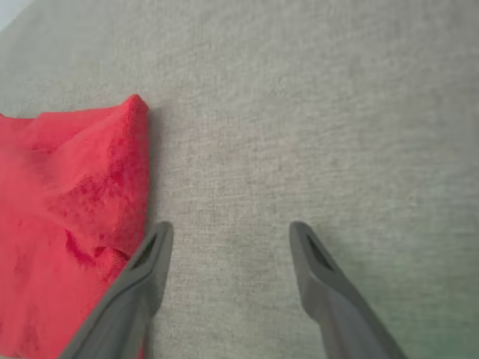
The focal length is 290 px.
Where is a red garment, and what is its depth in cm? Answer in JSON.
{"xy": [42, 215], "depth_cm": 15.6}
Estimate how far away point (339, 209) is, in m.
0.11
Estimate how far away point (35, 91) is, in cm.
27.1
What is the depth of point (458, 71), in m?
0.10
